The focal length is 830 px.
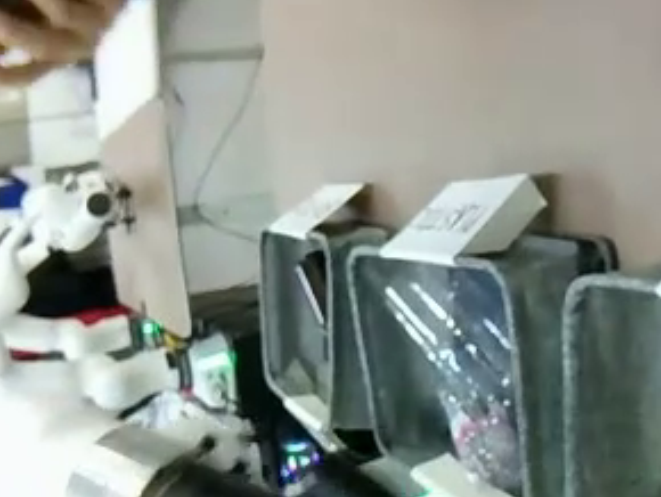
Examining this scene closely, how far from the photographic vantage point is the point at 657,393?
1.731ft

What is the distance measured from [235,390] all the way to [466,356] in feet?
4.803

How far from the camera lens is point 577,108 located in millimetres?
620

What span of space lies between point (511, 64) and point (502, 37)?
0.027m

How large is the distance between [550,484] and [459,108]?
36.7 cm

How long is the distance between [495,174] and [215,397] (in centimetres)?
160.2

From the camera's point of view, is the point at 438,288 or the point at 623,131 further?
the point at 438,288

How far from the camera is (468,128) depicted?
2.532ft

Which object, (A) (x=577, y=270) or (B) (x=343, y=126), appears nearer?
(A) (x=577, y=270)

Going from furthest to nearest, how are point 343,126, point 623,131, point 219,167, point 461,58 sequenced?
point 219,167
point 343,126
point 461,58
point 623,131

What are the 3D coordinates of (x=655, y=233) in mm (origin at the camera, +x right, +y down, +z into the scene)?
(229, -13, 559)

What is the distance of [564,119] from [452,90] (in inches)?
6.60

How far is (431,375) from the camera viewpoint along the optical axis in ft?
2.790

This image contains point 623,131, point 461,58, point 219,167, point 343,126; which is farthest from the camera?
point 219,167

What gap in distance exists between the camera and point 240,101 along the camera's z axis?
2222 millimetres

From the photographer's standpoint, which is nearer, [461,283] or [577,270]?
[577,270]

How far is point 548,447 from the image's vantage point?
58.3cm

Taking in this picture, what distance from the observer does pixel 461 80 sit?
30.22 inches

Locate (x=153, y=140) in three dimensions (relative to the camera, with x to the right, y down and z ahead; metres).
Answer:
(-0.476, -0.294, 2.194)

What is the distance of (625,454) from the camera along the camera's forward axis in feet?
1.751

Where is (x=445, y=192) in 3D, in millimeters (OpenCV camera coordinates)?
(104, -51, 749)

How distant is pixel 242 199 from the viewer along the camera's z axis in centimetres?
222.2

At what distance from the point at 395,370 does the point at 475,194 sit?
232mm
